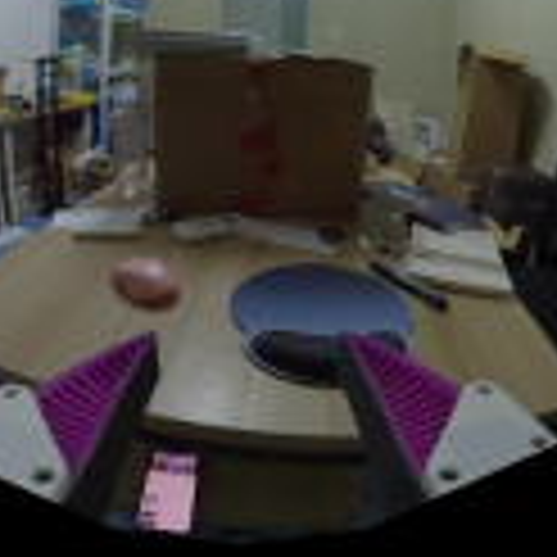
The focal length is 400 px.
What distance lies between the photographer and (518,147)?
7.109ft

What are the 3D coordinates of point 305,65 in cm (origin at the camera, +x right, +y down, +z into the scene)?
(5.7, -38.3, 64.8)

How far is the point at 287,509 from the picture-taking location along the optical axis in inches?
21.15

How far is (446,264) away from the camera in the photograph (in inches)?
23.24

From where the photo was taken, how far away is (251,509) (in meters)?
0.533

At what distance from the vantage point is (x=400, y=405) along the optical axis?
0.109m

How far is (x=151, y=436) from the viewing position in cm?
34.4

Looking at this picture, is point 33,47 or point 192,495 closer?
point 192,495

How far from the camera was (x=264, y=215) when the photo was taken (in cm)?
78.9

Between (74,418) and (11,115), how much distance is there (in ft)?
8.943

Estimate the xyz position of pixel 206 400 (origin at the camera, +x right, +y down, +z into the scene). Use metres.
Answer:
(-0.063, 0.116, 0.352)

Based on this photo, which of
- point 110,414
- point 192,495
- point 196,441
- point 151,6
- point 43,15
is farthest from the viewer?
point 151,6

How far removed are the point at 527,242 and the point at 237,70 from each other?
50.00 inches

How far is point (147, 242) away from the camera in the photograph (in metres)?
0.641

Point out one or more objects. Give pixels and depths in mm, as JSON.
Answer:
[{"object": "wooden bench", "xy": [52, 323], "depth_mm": 412}, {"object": "dark round mousepad", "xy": [314, 310], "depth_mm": 498}]

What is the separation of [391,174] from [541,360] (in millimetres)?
899

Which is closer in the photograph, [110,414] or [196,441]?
[110,414]

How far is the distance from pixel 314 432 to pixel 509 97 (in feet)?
7.543
